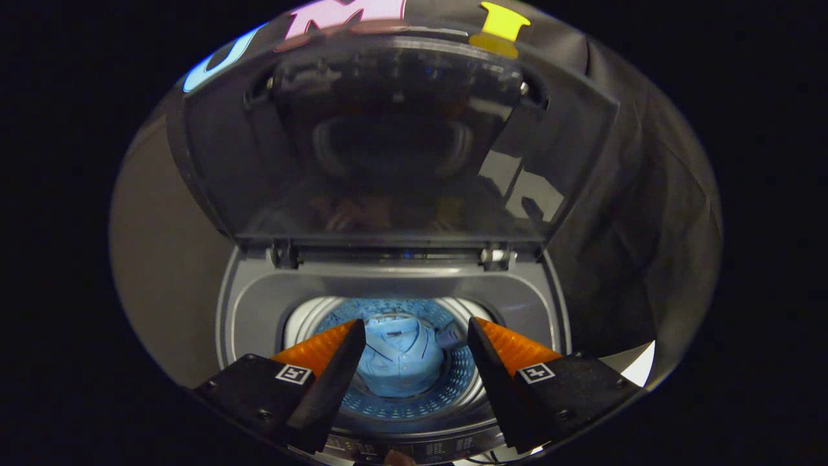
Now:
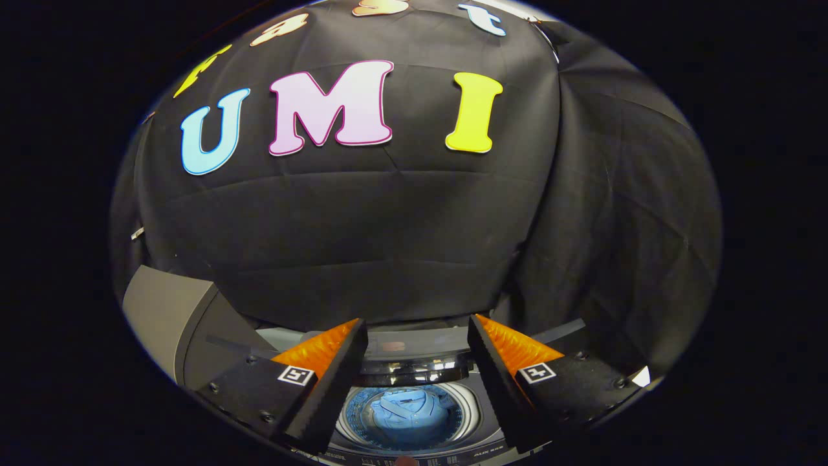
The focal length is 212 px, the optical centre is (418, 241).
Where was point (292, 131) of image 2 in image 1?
[304, 32]
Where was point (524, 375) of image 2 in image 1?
on the gripper
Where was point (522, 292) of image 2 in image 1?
hidden
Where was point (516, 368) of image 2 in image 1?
on the gripper
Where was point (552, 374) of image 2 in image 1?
on the gripper
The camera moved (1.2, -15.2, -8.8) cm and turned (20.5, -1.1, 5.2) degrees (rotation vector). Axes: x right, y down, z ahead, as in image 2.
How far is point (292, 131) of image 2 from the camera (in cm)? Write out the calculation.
Match in image 1: (304, 32)
Lens distortion: too large to triangulate
Depth ≈ 42.5 cm
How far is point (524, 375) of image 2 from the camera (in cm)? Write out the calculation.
Match in image 1: it moves with the camera, so can't triangulate
Depth ≈ 6.4 cm
